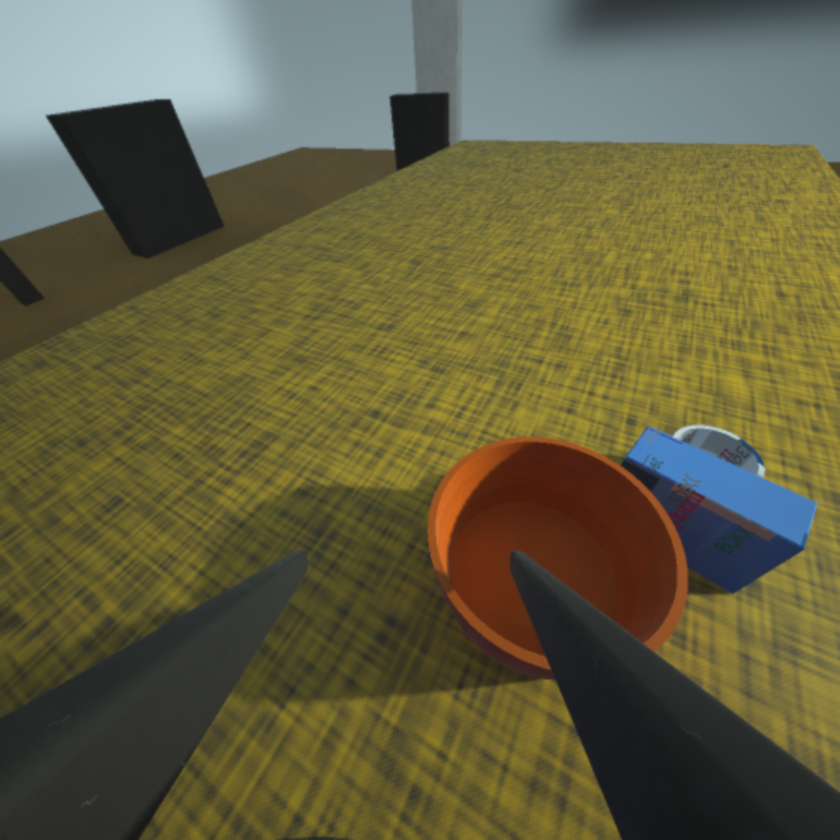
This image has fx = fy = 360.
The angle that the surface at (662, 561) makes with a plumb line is 4 degrees.
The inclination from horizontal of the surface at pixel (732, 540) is 90 degrees.
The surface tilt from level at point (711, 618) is 0 degrees.
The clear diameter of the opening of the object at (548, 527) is 0.114 m.
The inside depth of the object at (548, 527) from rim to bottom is 0.058 m.
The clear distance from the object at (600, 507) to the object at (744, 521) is 0.009 m.
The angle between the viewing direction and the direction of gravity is 44 degrees.
